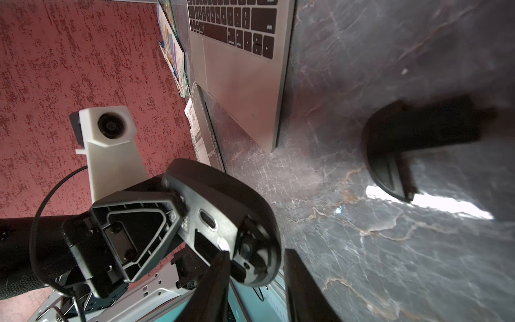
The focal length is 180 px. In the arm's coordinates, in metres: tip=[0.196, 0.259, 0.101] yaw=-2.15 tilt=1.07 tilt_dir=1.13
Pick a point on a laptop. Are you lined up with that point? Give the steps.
Laptop: pixel (240, 31)
Going straight down, the gripper lands at: (256, 259)
Gap right in the image ≈ -0.173 m
Gap up in the image ≈ 0.092 m
Image right, in the arm's axes = (cos(yaw), sin(yaw)) = (cos(-2.15), sin(-2.15)) = (-0.547, -0.837)
Image up, in the arm's axes = (-sin(yaw), cos(yaw)) = (0.837, -0.547)
Move = gap right * image right + gap up * image up = -0.173 * (-0.547, -0.837) + 0.092 * (0.837, -0.547) = (0.172, 0.094) m
Target = tip + move = (0.196, 0.259) + (0.172, 0.094) = (0.368, 0.353) m
Length of the move = sqrt(0.172^2 + 0.094^2) = 0.196 m
Lined up (within 0.02 m)? 0.196 >= 0.02, so no
